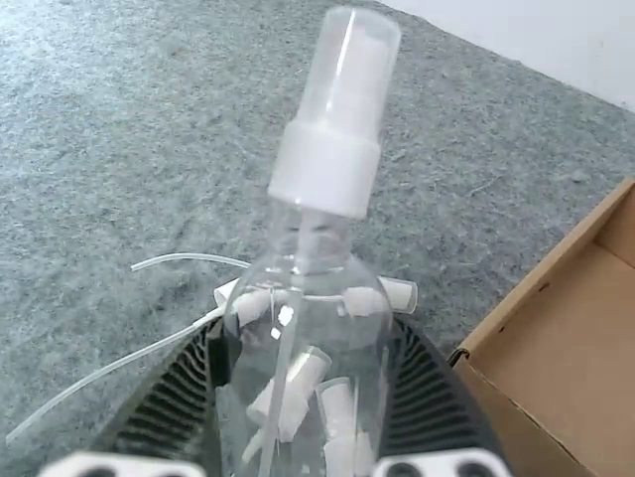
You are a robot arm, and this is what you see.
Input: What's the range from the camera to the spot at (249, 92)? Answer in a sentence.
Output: The spot at (249, 92) sits 37.5 cm from the camera.
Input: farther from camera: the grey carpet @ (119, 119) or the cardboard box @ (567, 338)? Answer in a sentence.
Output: Depth comparison of the grey carpet @ (119, 119) and the cardboard box @ (567, 338): the farther is the grey carpet.
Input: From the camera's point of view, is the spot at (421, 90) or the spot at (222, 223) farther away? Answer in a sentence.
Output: Out of the spot at (222, 223) and the spot at (421, 90), the one further from the camera is the spot at (421, 90).
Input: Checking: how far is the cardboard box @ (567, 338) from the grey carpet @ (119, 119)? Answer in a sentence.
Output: The estimated distance from the grey carpet @ (119, 119) to the cardboard box @ (567, 338) is 33.9 cm.
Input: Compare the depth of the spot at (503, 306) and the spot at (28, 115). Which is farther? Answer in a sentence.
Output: When the spot at (503, 306) and the spot at (28, 115) are compared by camera distance, the farther is the spot at (28, 115).
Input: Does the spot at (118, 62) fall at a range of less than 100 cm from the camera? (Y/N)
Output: Y
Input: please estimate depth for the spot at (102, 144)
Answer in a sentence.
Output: The camera is separated from the spot at (102, 144) by 32.5 cm.
